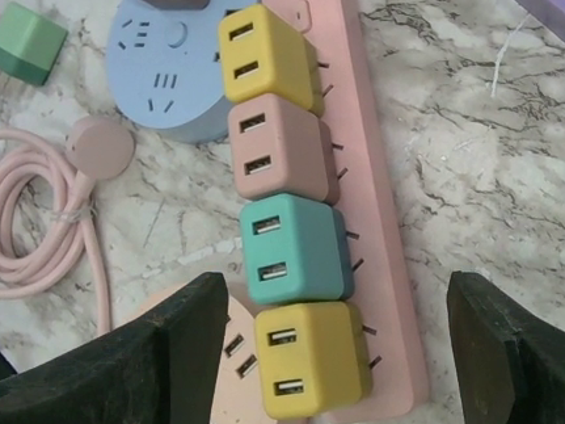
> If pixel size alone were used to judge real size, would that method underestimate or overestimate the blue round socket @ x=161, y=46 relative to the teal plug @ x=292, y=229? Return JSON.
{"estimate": "underestimate"}
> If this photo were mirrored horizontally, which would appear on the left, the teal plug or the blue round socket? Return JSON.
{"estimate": "the teal plug"}
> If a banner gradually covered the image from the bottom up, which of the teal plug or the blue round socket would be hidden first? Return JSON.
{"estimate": "the teal plug"}
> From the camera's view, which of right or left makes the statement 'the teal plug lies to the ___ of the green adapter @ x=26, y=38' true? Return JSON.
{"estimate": "right"}
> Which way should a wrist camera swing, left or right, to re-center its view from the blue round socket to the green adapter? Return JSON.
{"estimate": "left"}
